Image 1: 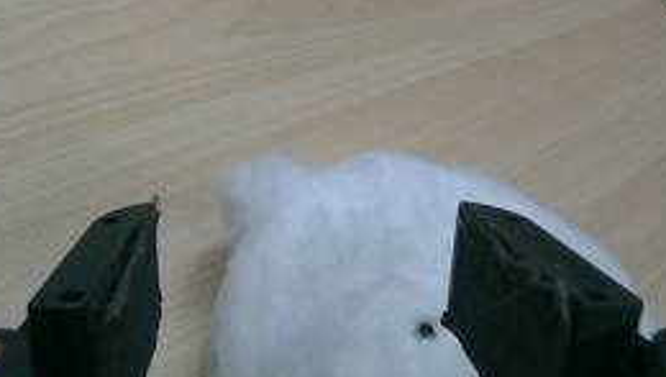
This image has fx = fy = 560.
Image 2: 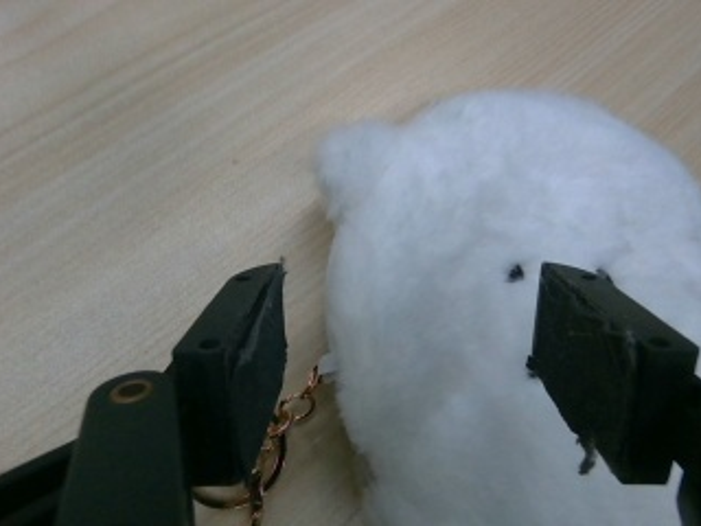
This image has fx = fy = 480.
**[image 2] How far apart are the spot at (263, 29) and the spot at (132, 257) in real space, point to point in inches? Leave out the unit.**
3.5

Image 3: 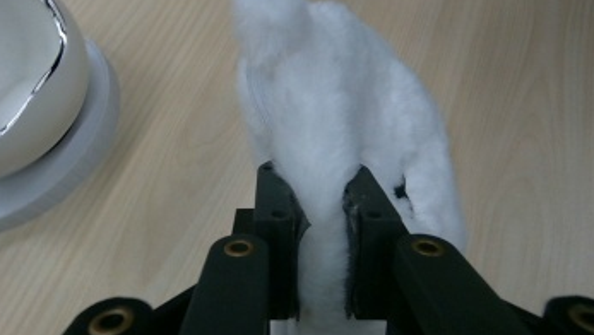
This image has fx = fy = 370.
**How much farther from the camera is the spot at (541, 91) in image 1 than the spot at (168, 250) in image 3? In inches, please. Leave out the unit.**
2.3

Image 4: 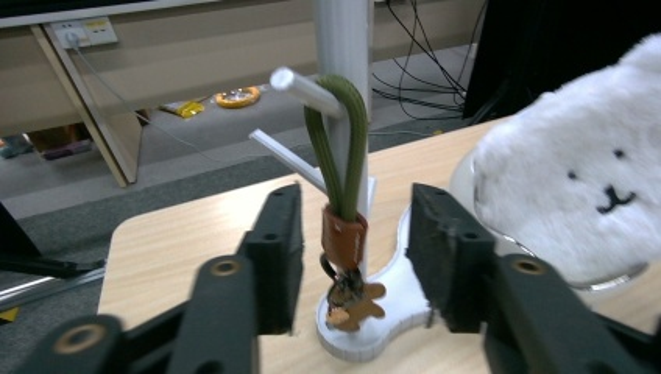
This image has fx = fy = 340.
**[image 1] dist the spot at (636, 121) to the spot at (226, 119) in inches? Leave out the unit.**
7.9

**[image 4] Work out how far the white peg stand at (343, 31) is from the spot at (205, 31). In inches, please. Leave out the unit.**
54.8

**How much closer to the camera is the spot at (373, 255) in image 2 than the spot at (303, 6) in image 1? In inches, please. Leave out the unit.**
4.7

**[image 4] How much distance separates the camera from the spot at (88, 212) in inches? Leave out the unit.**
54.4

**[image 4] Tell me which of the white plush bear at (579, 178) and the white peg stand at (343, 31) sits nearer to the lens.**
white peg stand

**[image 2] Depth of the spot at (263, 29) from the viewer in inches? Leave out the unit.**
6.5

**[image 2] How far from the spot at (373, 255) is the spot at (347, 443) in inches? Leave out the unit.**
2.2

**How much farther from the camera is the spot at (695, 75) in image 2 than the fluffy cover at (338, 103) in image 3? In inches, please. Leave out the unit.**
3.3

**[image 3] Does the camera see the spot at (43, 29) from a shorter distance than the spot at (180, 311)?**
no

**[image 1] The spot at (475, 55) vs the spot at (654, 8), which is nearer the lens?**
spot at (475, 55)

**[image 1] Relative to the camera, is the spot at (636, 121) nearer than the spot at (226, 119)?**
no

